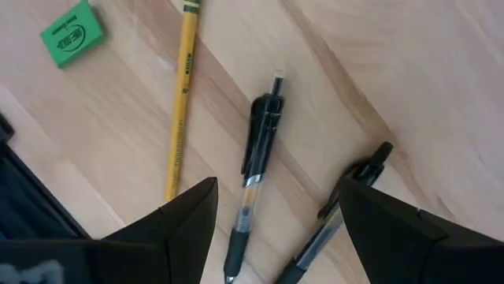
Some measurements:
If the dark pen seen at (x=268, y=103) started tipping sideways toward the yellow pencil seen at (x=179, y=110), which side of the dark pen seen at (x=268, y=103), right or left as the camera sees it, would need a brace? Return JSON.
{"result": "left"}
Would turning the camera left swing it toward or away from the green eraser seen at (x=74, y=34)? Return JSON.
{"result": "toward"}
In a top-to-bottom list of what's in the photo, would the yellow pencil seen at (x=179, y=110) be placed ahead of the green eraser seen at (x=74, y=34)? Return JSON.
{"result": "no"}
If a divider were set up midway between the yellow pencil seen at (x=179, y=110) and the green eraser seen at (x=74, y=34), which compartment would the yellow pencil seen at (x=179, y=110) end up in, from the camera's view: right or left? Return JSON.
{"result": "right"}
